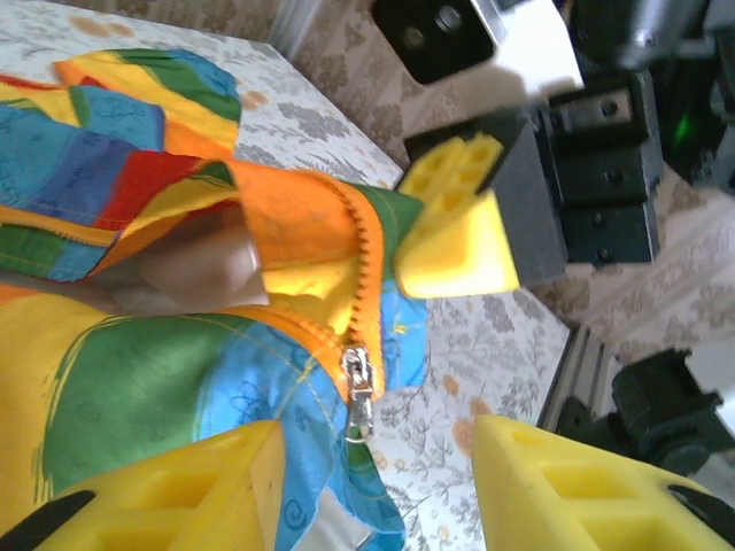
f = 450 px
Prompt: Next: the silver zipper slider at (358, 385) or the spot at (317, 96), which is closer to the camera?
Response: the silver zipper slider at (358, 385)

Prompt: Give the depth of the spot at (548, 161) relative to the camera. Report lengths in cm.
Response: Somewhere near 17.1 cm.

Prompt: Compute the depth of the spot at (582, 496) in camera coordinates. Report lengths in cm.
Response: The camera is 7.3 cm from the spot at (582, 496).

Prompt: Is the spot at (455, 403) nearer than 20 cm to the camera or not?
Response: no

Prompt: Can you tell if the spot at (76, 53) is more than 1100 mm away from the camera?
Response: no

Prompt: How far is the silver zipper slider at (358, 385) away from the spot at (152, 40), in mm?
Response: Straight line: 617 mm.

